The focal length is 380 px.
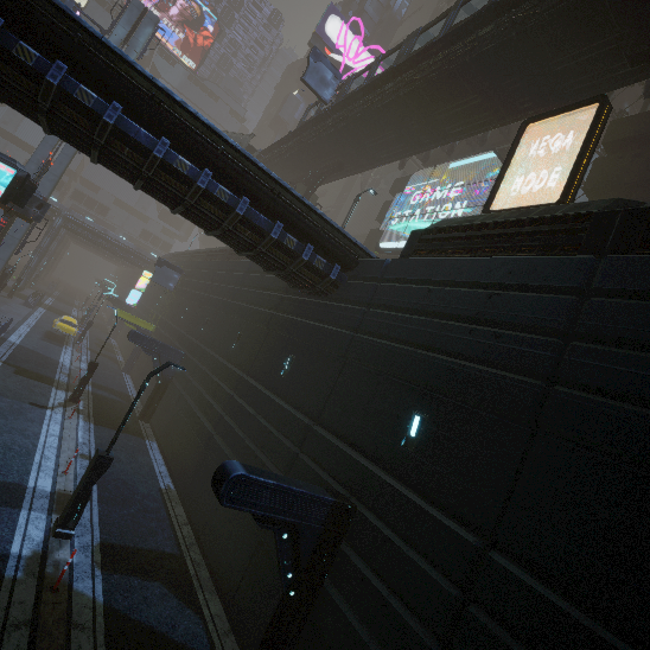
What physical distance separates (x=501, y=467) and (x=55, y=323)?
1423 inches

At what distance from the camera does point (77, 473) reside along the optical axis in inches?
555

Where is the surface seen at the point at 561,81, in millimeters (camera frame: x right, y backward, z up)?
(10078, -16635, 10458)

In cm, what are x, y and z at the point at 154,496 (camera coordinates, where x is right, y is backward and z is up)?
(-703, -1537, -703)

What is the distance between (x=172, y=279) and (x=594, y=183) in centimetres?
3118

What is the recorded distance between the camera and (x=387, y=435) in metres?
9.88

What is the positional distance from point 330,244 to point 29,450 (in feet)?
44.8

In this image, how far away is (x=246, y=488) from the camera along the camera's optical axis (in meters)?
7.57

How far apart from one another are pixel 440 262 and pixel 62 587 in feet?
41.8

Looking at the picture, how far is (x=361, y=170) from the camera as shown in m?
29.5

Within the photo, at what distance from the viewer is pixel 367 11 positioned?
73.5 metres

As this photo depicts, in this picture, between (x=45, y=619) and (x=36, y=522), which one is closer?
(x=45, y=619)

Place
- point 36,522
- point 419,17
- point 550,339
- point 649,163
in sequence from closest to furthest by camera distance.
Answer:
point 550,339 < point 36,522 < point 649,163 < point 419,17

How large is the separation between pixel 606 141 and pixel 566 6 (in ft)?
32.8

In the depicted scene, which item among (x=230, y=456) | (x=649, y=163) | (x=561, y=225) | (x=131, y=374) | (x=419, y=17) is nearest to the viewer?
(x=561, y=225)

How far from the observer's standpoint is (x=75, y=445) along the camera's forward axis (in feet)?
52.4

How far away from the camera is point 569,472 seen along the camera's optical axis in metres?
6.77

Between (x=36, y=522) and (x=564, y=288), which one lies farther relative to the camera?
(x=36, y=522)

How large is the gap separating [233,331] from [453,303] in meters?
13.5

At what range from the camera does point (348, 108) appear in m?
24.4

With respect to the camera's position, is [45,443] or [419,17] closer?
[45,443]

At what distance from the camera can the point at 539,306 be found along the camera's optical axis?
8.25 m

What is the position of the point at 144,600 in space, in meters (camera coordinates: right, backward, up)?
(-4.81, -9.95, -7.29)
